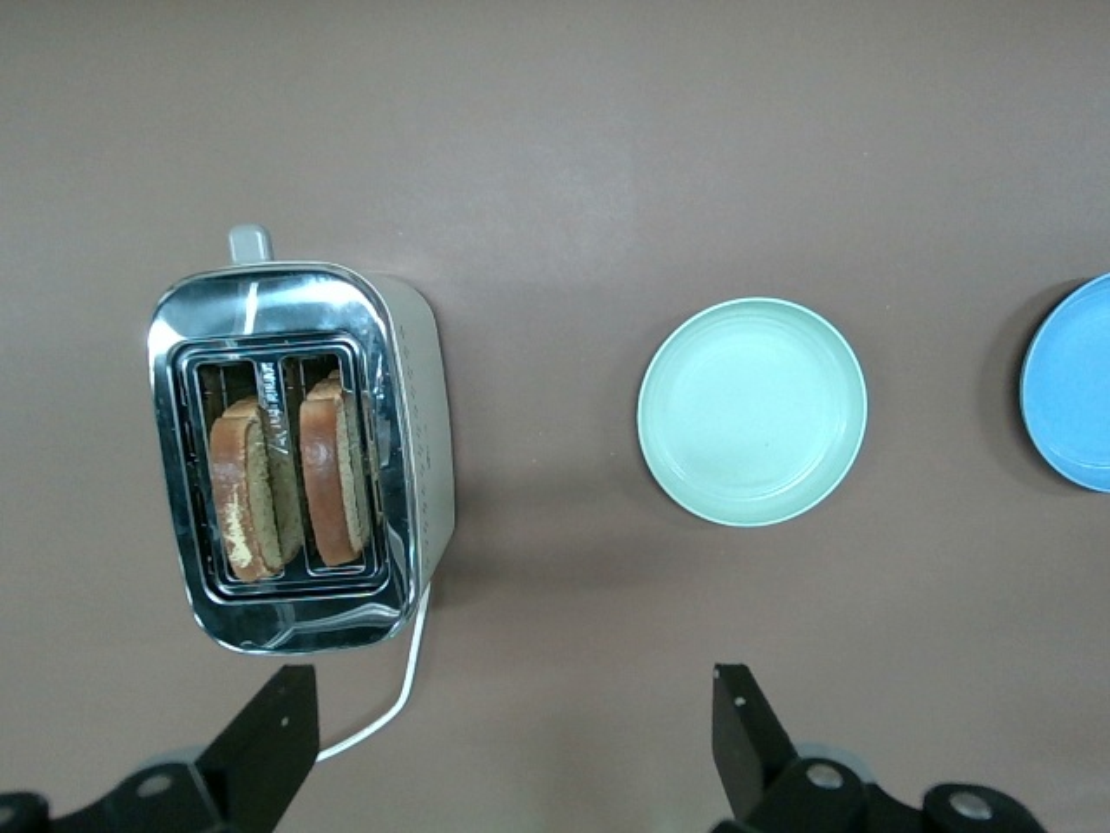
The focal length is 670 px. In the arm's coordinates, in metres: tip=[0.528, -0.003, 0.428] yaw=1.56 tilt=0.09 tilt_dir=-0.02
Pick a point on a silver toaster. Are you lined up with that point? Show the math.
Silver toaster: pixel (261, 328)
Where the gripper would land: (549, 406)
Error right in the image ≈ -0.167 m
Error up in the image ≈ 0.079 m
Image right, in the arm's axes = (cos(yaw), sin(yaw)) = (cos(1.56), sin(1.56)) = (0.011, 1.000)
Image up, in the arm's axes = (-sin(yaw), cos(yaw)) = (-1.000, 0.011)
Move = error right · image right + error up · image up = -0.167 · (0.011, 1.000) + 0.079 · (-1.000, 0.011) = (-0.081, -0.166) m
New position = tip + move = (0.528, -0.003) + (-0.081, -0.166) = (0.447, -0.169) m
Length of the move = √((-0.081)² + (-0.166)²) = 0.185 m
Lined up (within 0.02 m)? 0.185 ≥ 0.02, so no
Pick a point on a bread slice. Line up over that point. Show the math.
Bread slice: pixel (330, 452)
Where the gripper would land: (549, 406)
Error right in the image ≈ -0.118 m
Error up in the image ≈ 0.011 m (measured parallel to the ground, though from here the point appears below the landing spot)
Image right, in the arm's axes = (cos(yaw), sin(yaw)) = (cos(1.56), sin(1.56)) = (0.011, 1.000)
Image up, in the arm's axes = (-sin(yaw), cos(yaw)) = (-1.000, 0.011)
Move = error right · image right + error up · image up = -0.118 · (0.011, 1.000) + 0.011 · (-1.000, 0.011) = (-0.012, -0.118) m
New position = tip + move = (0.528, -0.003) + (-0.012, -0.118) = (0.516, -0.121) m
Length of the move = √((-0.012)² + (-0.118)²) = 0.119 m
Lined up to begin with (within 0.02 m)? 0.119 ≥ 0.02, so no
